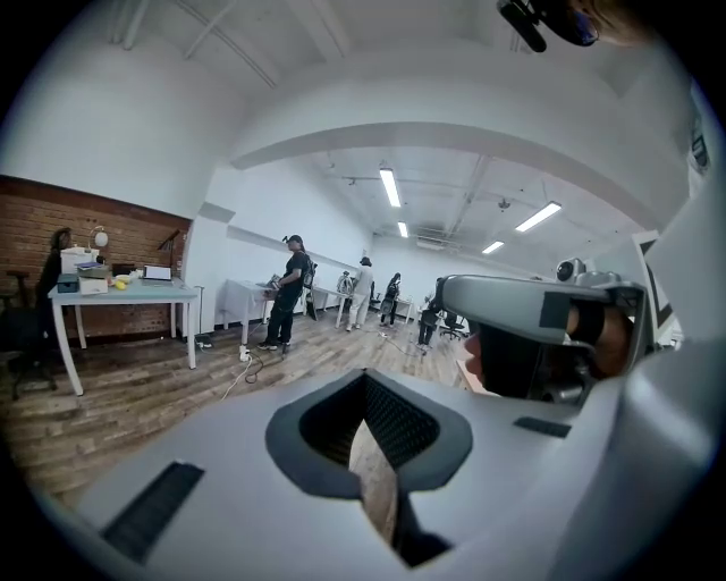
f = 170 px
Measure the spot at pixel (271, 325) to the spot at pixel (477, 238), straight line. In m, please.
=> Best guess: 6.11m.
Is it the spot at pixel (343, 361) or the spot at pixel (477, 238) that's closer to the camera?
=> The spot at pixel (343, 361) is closer.
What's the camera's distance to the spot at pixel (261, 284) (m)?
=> Approximately 2.32m.
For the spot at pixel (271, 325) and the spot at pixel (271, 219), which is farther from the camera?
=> That would be the spot at pixel (271, 219).
